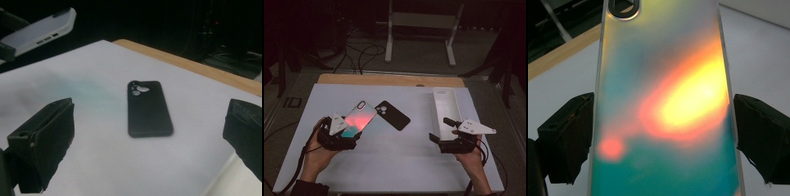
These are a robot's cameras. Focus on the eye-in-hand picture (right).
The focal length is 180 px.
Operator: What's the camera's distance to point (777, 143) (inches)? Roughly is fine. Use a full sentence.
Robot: The depth of point (777, 143) is 3 inches.
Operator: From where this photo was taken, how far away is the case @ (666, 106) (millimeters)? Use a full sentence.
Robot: The depth of the case @ (666, 106) is 83 millimeters.
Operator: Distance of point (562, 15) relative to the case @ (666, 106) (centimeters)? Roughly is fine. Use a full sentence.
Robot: A straight line from the case @ (666, 106) to point (562, 15) would be 222 centimeters long.
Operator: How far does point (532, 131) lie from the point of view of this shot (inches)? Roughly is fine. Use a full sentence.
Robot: Point (532, 131) appears at a camera distance of 11 inches.
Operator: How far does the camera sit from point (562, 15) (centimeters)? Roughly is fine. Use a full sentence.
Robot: In camera coordinates, point (562, 15) has a depth of 184 centimeters.
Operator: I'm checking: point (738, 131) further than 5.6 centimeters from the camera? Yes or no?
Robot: yes
